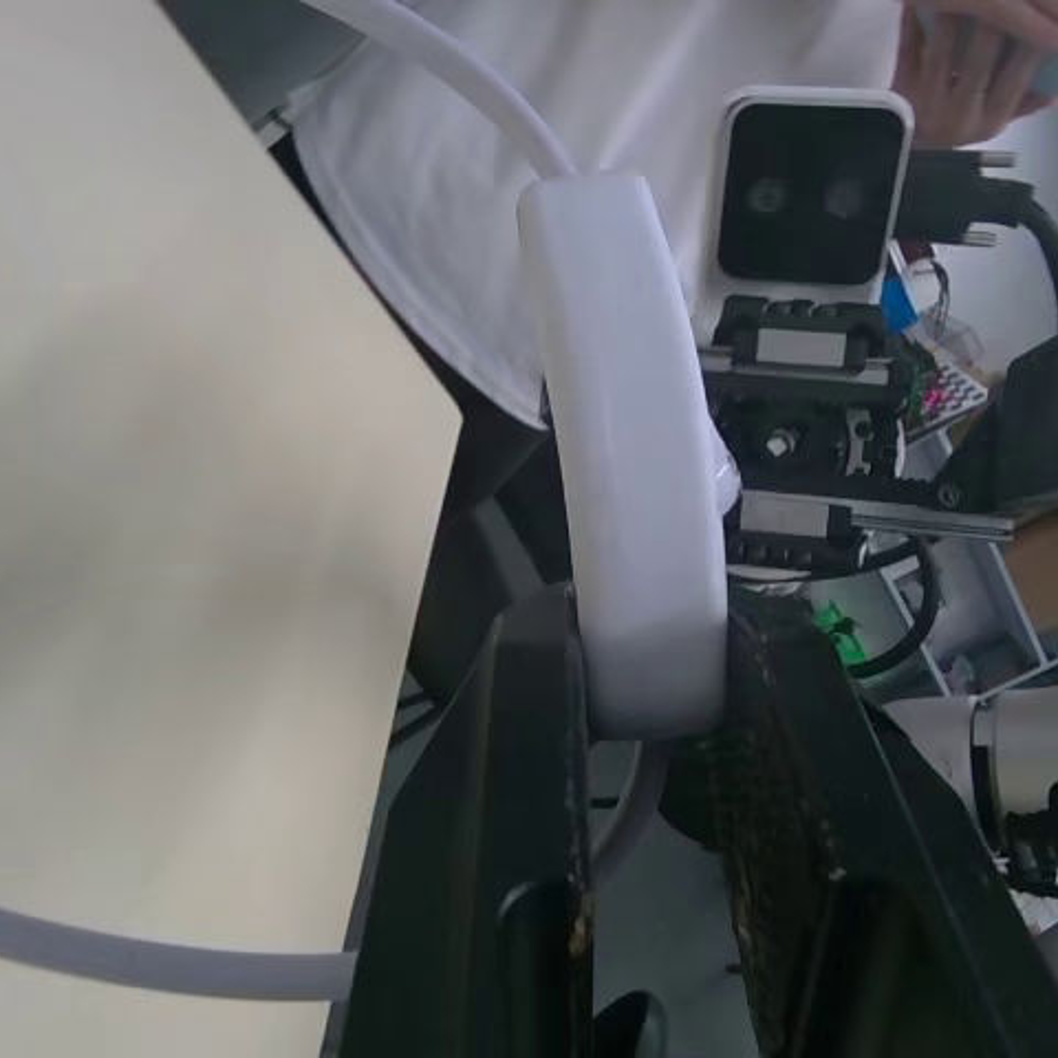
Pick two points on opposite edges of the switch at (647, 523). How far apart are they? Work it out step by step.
True size ≈ 6.1 cm
Edge pixels: (596, 175), (679, 735)
Size in pixels = √((679 − 596)² + (735 − 175)²) = 566 px
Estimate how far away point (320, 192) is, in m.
0.68
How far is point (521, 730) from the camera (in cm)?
6.9
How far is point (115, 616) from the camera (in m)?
0.30
